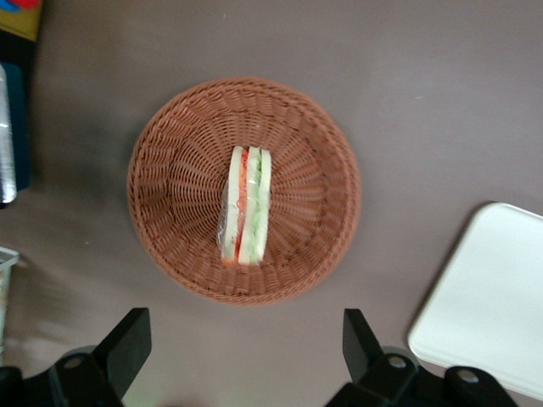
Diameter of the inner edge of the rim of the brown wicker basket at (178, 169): 279 millimeters
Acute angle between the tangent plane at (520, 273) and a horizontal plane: 1°
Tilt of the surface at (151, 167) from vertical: 35°
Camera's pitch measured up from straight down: 14°
